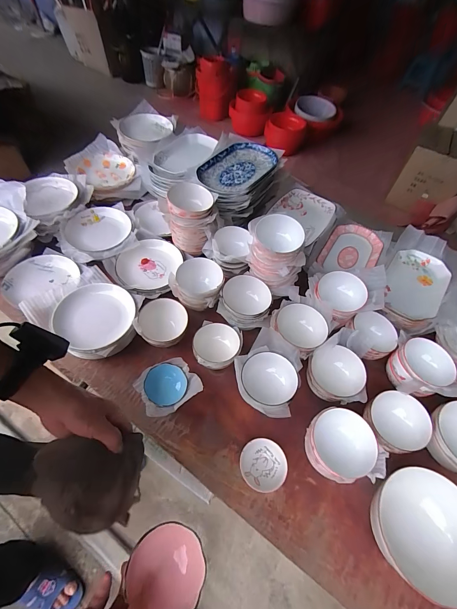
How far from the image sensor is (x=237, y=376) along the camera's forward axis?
0.655m

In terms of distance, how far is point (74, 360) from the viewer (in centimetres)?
73.7

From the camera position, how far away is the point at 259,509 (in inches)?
23.32

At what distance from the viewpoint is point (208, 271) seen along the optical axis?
31.56 inches

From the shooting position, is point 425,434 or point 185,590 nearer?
point 185,590

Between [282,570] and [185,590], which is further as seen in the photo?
[282,570]

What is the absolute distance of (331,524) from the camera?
588 millimetres

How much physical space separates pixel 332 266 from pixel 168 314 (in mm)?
552

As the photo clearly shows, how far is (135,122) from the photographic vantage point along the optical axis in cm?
120.1

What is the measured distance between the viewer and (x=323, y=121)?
2.383 metres

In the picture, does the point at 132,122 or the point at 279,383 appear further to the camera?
the point at 132,122

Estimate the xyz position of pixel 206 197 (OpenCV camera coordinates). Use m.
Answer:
(-0.067, -0.321, 0.866)

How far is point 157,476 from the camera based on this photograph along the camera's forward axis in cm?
101.4

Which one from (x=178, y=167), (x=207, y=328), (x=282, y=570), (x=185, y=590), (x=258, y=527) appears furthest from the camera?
(x=178, y=167)

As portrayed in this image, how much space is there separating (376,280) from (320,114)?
2.271 meters

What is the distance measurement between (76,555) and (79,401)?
2.791 ft

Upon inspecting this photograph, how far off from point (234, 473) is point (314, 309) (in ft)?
1.408

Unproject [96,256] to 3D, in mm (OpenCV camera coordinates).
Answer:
(-395, -144, 865)

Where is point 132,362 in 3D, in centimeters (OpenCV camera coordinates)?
(-25.0, 15.1, 75.1)

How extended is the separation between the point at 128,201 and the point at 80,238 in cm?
24.5

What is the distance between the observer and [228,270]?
88.4 cm

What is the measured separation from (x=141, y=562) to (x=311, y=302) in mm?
604

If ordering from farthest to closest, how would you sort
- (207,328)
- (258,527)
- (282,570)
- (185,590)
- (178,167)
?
(178,167)
(282,570)
(207,328)
(258,527)
(185,590)
